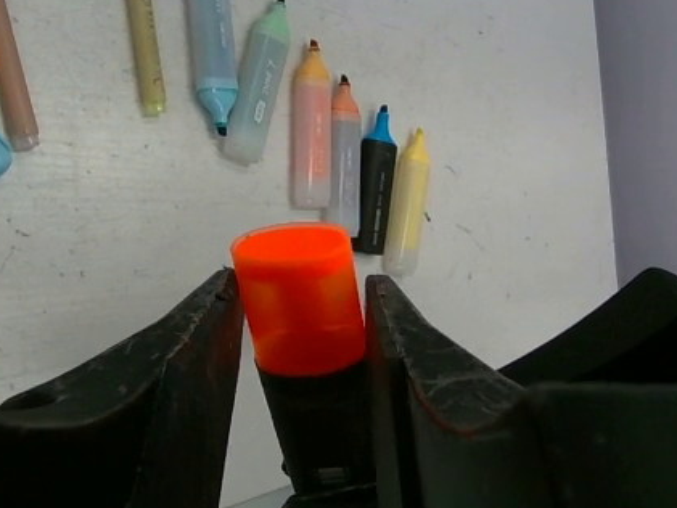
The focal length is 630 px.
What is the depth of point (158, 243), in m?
0.327
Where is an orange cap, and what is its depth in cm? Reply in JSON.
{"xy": [296, 270], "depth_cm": 13.4}
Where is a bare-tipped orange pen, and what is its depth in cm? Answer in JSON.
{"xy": [10, 82], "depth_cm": 27.8}
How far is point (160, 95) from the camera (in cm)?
32.1
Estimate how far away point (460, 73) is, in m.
0.490
